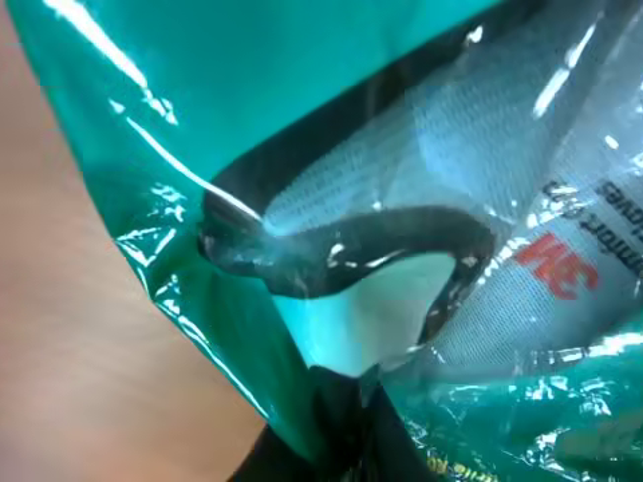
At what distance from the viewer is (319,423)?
0.229ft

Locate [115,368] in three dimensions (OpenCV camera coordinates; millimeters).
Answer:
(-60, 37, 128)

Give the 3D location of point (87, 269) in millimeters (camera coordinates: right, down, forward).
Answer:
(-59, 7, 112)

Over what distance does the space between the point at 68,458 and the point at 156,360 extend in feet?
0.23

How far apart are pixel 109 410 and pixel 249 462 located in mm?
99

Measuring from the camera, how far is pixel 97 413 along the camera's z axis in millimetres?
140

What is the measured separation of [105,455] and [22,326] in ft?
0.18

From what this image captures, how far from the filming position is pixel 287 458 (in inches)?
2.40

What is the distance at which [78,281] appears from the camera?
11.5 cm

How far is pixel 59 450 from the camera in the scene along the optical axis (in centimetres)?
15.6

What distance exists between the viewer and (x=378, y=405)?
0.08m

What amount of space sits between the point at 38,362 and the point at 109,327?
0.04m

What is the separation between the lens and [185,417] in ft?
0.43

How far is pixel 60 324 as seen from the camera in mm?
124

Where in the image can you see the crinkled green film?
[449,201]
